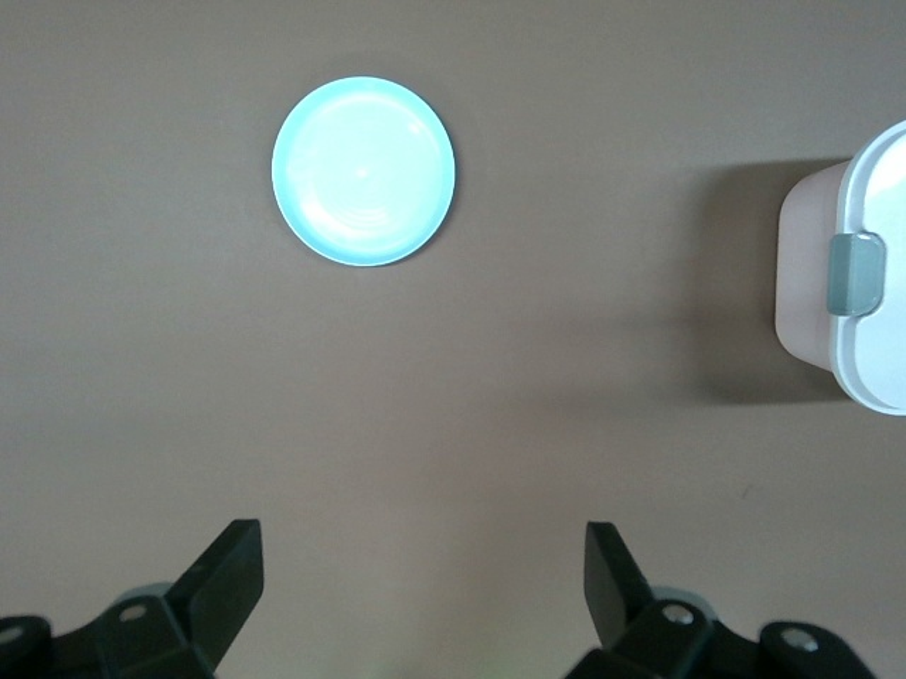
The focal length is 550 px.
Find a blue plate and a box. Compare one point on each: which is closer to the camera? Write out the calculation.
Blue plate: pixel (364, 173), depth ≈ 56.1 cm
Box: pixel (851, 269), depth ≈ 42.7 cm
Depths: 42.7 < 56.1
Closer to the camera: box
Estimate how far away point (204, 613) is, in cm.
11.7
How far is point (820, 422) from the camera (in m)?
0.605
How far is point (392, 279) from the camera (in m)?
0.584
